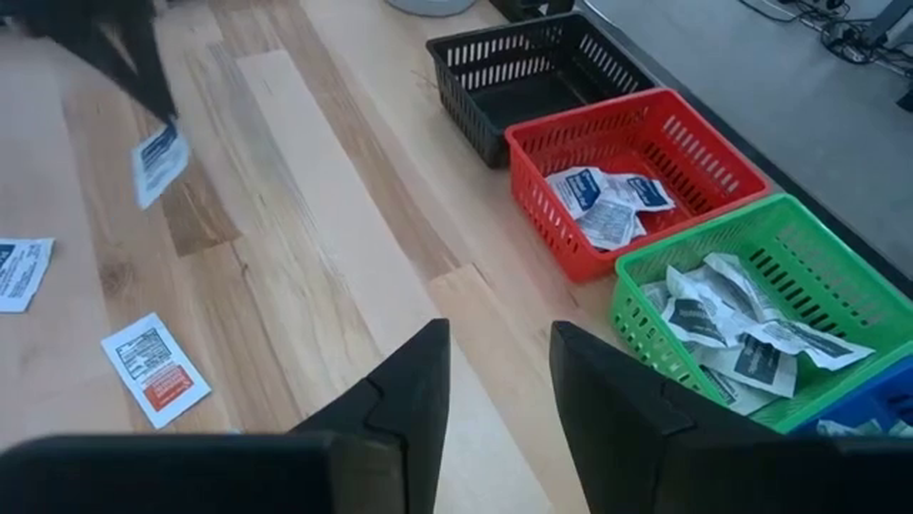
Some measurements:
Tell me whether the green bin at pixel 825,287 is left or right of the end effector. right
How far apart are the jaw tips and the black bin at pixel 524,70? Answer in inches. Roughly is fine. 15 in
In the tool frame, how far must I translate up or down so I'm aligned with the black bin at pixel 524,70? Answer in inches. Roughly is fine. up: 3 in
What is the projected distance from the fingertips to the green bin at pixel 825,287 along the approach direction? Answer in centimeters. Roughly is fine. 18 cm
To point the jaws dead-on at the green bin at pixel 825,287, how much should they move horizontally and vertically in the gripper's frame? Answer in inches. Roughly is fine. right: 9 in, down: 3 in
